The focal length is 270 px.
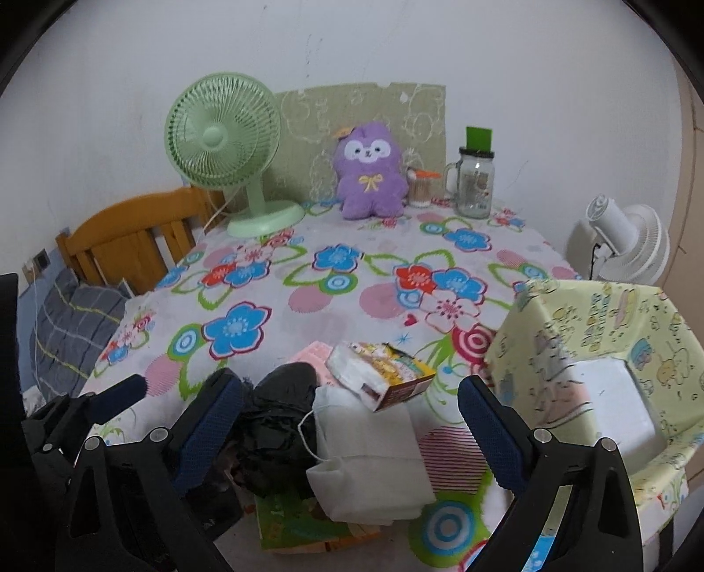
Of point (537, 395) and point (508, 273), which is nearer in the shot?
point (537, 395)

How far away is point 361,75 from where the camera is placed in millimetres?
431

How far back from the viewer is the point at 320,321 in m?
0.28

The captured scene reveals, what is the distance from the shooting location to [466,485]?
0.14 meters

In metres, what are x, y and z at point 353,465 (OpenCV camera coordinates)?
(0.002, 0.081, 0.117)

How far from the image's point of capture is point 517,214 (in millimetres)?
504

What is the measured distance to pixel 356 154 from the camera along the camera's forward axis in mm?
470

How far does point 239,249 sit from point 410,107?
1.542 feet

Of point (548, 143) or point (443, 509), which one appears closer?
point (443, 509)

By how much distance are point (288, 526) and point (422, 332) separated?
0.21 m

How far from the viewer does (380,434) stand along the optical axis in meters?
0.14

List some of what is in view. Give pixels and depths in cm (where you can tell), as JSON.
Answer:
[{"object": "yellow-green fabric bin", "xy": [594, 335]}, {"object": "white folded cloth", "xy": [370, 457], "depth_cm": 12.5}, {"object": "small printed carton", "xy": [387, 373], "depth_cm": 15.8}, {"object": "crumpled black bag", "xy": [277, 440], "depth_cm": 12.6}]

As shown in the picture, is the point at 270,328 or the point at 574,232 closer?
the point at 270,328

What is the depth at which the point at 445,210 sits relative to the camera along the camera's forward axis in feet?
1.71

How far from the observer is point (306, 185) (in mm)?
600

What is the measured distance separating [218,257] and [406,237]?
1.076 feet

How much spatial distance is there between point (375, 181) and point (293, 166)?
0.23 m

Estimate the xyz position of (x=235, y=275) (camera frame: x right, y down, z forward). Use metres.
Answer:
(-0.172, -0.039, 0.381)
